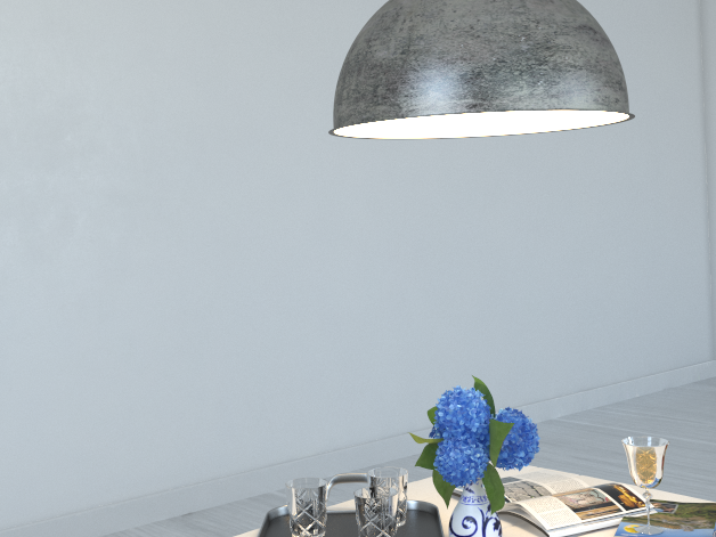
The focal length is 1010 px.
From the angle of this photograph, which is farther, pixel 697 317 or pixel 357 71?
pixel 697 317

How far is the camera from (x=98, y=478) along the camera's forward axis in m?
4.68

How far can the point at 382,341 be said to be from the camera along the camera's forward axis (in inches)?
230

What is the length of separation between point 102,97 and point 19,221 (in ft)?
2.30

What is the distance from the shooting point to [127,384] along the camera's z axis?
188 inches

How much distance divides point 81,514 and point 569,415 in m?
3.53

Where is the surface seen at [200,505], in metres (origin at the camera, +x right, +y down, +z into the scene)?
(-0.78, 1.16, 5.02)

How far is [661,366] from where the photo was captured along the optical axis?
773 centimetres

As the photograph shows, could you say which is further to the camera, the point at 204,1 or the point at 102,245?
the point at 204,1

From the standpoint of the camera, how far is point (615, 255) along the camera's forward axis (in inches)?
288

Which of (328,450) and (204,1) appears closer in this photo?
(204,1)

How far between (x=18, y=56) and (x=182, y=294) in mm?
1358

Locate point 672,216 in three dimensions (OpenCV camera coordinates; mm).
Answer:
(2418, -406, 7804)

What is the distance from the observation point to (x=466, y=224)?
629 cm

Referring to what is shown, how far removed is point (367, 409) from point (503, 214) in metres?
1.63

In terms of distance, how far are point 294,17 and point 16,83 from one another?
1.62 meters

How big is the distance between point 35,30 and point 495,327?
340 centimetres

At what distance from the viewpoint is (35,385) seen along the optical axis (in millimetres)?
4474

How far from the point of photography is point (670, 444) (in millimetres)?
5991

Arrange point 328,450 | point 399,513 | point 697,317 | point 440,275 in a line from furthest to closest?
1. point 697,317
2. point 440,275
3. point 328,450
4. point 399,513

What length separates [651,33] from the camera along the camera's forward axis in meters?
7.61

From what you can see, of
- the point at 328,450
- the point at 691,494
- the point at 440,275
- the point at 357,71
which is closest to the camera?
the point at 357,71

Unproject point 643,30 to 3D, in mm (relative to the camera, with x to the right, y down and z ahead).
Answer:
(2143, -1788, 7539)
